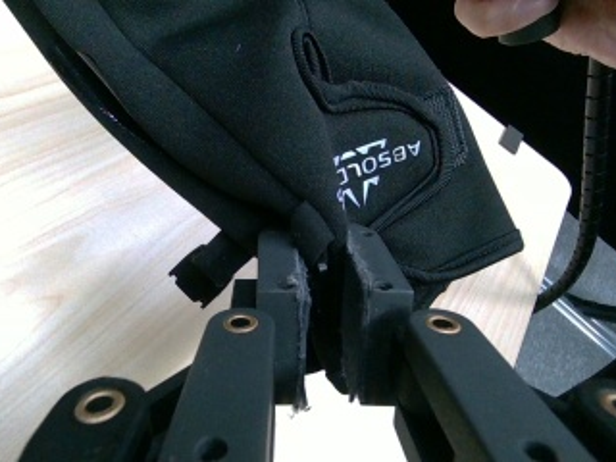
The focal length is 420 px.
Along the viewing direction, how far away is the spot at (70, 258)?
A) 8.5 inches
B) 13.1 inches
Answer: A
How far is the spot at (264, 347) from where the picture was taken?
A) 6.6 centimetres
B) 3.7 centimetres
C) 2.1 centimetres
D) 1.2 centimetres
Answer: A
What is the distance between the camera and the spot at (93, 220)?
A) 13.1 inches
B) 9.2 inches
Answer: B
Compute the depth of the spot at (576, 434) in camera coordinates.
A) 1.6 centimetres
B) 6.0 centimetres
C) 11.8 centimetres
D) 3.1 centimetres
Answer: B
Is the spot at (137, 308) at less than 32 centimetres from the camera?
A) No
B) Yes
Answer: B
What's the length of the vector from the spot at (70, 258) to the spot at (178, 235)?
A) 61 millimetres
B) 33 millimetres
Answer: A
